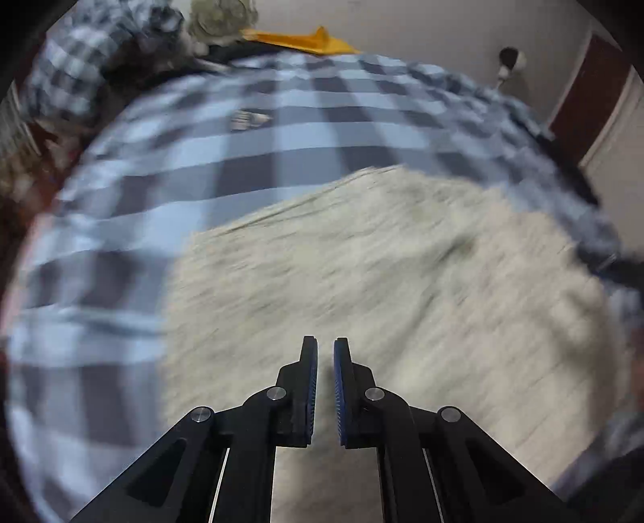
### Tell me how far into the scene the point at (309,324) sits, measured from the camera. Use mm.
169

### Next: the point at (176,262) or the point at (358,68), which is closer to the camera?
point at (176,262)

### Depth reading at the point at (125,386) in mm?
147

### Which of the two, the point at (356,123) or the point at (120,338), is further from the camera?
point at (356,123)

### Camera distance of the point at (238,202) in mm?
246

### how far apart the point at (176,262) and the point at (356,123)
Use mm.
335

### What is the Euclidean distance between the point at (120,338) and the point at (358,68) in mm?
742

